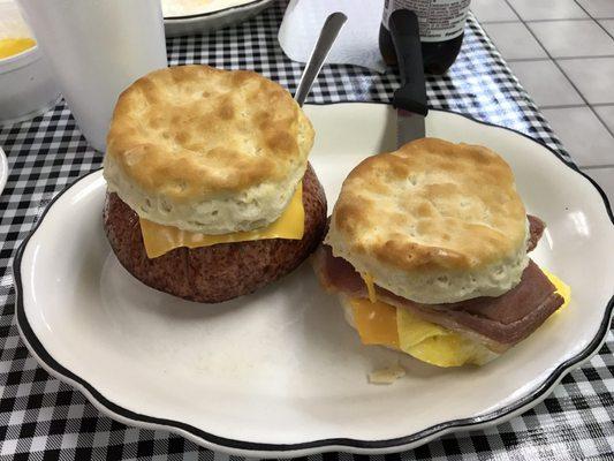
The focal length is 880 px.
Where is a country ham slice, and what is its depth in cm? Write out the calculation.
Position in the image: (464, 314)
Edges: (321, 281), (552, 311)
Size in pixels = √((552 - 321)² + (311 - 281)²) = 233 px
Physical size ≈ 11.4 cm
Distance from the camera = focal length × physical size / size in pixels = 880 × 11.4 / 233 = 43.1 cm
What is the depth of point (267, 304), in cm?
47.7
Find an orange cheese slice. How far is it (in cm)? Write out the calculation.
Position in the image: (196, 240)
Edges: (143, 242), (304, 219)
Size in pixels = √((304 - 143)² + (242 - 219)²) = 163 px
Physical size ≈ 8.4 cm
Distance from the camera = focal length × physical size / size in pixels = 880 × 8.4 / 163 = 45.3 cm
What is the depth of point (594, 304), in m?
0.45
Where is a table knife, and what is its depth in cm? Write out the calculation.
Position in the image: (409, 77)
Edges: (404, 9), (411, 140)
Size in pixels = √((411 - 404)² + (140 - 9)²) = 131 px
Physical size ≈ 8.5 cm
Distance from the camera = focal length × physical size / size in pixels = 880 × 8.5 / 131 = 57.1 cm
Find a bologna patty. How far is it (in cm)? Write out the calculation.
Position in the image: (214, 259)
Edges: (120, 262), (318, 243)
Size in pixels = √((318 - 120)² + (262 - 243)²) = 199 px
Physical size ≈ 10.5 cm
Distance from the camera = focal length × physical size / size in pixels = 880 × 10.5 / 199 = 46.4 cm
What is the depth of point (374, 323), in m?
0.44
